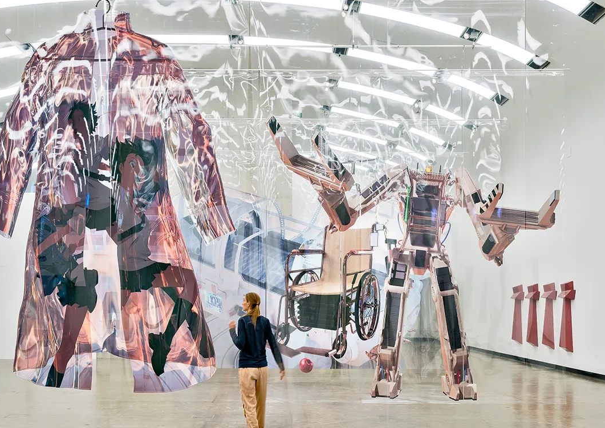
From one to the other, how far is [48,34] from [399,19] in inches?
117

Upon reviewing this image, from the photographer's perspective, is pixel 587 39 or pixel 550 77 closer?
pixel 550 77

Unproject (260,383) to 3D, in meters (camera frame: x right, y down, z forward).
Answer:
(-0.30, 1.22, 4.38)

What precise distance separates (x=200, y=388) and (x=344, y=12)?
396cm

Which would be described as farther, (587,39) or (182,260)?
(587,39)

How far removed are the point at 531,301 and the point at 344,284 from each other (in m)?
2.04

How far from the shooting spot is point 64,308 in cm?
472

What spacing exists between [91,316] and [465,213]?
328cm

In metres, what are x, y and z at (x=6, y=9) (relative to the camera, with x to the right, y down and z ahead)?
(-2.40, -1.66, 4.98)

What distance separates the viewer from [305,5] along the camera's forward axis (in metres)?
5.42

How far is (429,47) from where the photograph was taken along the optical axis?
546 centimetres

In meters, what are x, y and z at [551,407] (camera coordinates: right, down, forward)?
(2.38, 1.84, 5.84)

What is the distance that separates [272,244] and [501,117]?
2.34 meters

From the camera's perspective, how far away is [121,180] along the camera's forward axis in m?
4.79

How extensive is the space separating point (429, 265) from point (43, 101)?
3499 mm

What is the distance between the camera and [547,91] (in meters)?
5.44

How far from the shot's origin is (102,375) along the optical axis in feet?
16.0

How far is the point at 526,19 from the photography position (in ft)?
17.8

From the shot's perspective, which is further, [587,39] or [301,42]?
[587,39]

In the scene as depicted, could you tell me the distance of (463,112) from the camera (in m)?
5.53

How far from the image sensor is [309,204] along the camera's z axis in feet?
18.7
